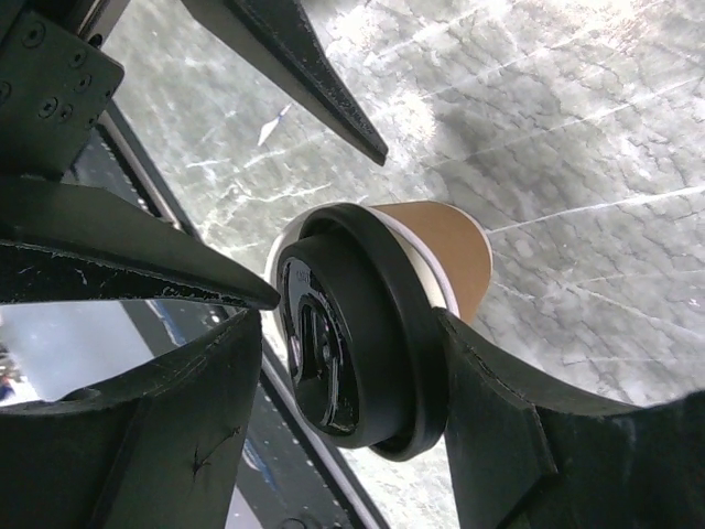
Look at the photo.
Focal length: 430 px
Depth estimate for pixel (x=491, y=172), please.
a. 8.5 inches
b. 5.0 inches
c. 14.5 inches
a
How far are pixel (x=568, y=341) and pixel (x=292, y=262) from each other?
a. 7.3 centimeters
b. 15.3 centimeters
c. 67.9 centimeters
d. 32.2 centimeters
b
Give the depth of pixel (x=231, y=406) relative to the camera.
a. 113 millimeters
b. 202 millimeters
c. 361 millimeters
a
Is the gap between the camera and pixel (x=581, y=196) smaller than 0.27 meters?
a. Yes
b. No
a
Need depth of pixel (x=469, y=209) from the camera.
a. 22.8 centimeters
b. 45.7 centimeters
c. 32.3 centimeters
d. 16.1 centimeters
a
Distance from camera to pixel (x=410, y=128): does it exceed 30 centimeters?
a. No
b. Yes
a
